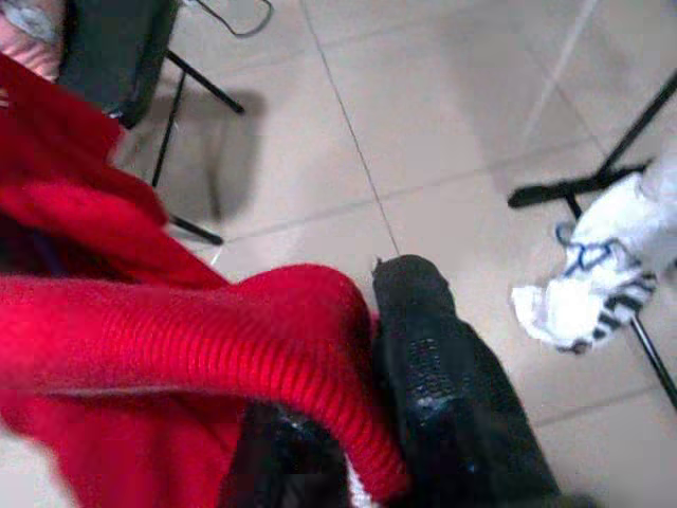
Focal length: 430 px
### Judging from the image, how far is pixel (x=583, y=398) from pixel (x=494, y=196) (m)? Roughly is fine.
0.46 metres

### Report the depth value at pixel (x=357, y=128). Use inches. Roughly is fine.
43 inches

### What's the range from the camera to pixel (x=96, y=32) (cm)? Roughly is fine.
84 centimetres

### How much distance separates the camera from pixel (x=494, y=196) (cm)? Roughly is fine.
100 centimetres

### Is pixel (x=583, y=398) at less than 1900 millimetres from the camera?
yes

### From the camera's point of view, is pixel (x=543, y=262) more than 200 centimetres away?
no

